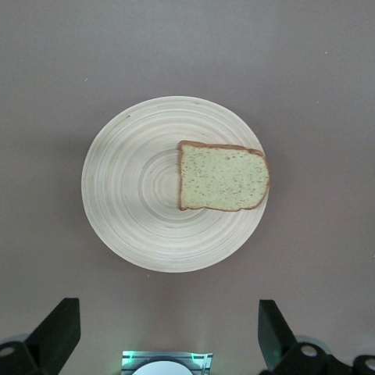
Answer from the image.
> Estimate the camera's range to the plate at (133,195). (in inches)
It's about 20.0 inches away.
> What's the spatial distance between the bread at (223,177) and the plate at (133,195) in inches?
Straight line: 6.0 inches.
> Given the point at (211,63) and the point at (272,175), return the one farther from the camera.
The point at (272,175) is deeper.
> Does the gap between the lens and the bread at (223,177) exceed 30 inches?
No.
